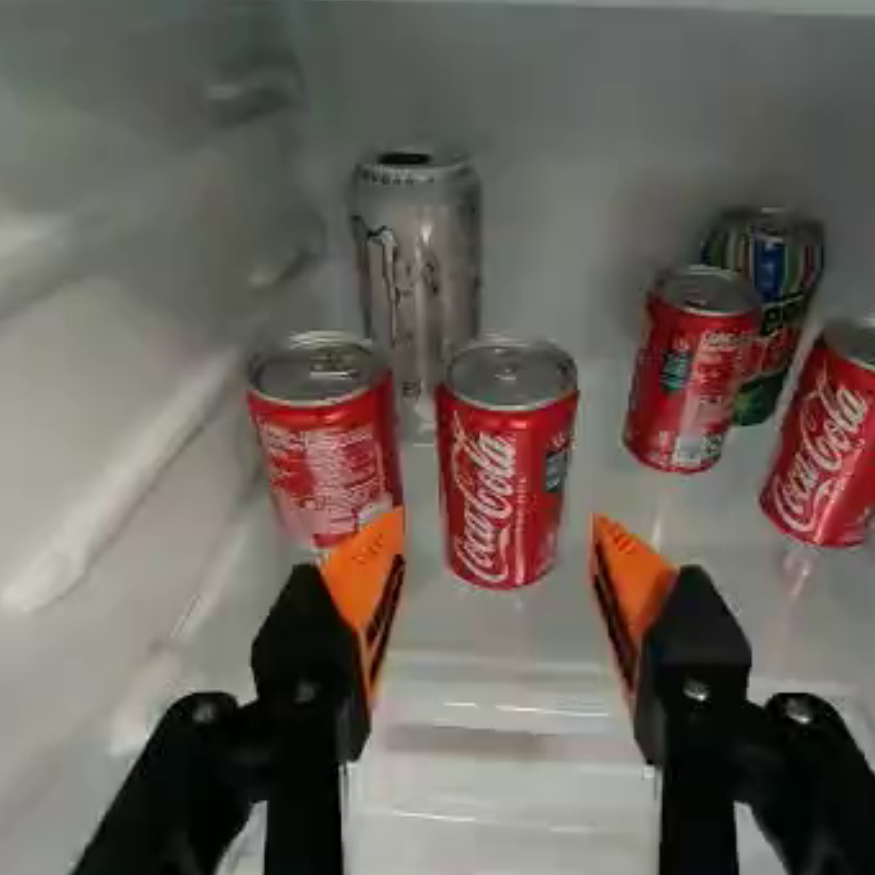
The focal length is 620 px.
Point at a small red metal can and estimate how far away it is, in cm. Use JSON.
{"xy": [504, 473], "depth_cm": 23.6}
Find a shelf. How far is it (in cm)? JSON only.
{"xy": [501, 629], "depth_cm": 26.8}
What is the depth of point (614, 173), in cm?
35.2
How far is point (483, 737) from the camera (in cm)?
23.0
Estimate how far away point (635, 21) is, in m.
0.310
